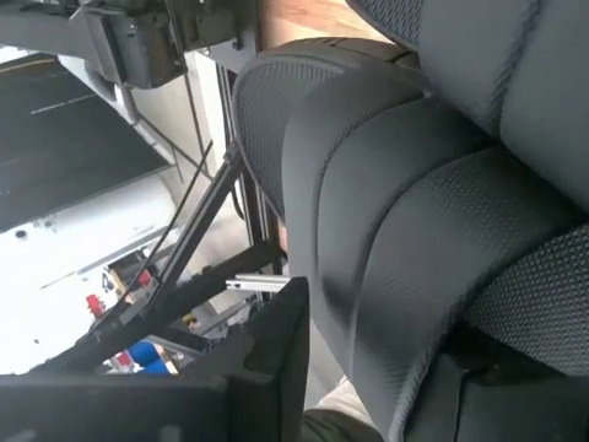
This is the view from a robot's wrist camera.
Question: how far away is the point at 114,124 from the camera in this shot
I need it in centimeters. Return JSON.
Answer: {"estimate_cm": 418.0}

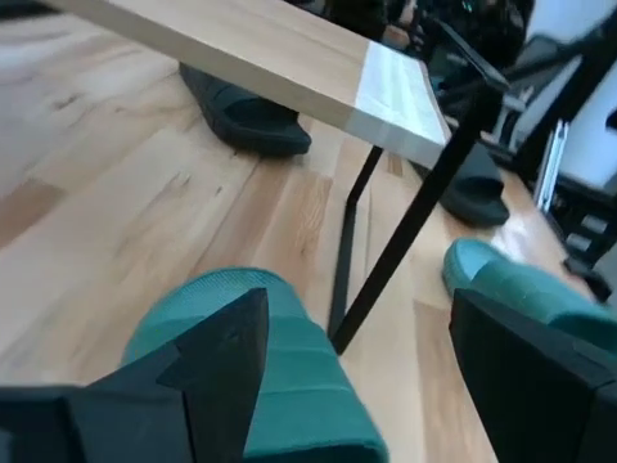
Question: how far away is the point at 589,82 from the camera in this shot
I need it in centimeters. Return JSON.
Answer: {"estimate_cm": 63.7}

